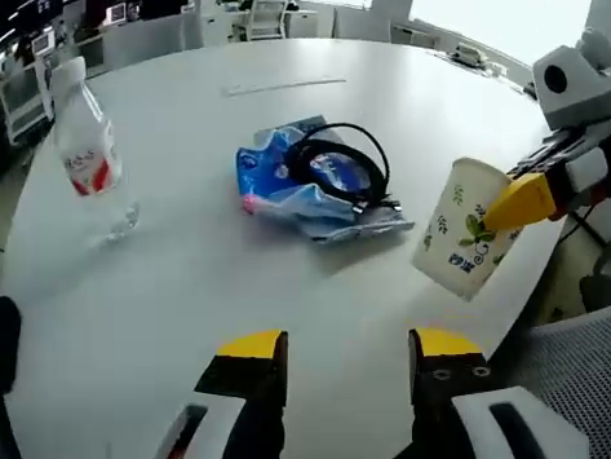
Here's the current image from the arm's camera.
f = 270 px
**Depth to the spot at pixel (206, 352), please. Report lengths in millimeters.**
175 mm.

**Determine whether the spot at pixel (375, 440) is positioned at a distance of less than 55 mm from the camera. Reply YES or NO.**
NO.

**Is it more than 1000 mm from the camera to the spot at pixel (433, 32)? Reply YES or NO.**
YES.

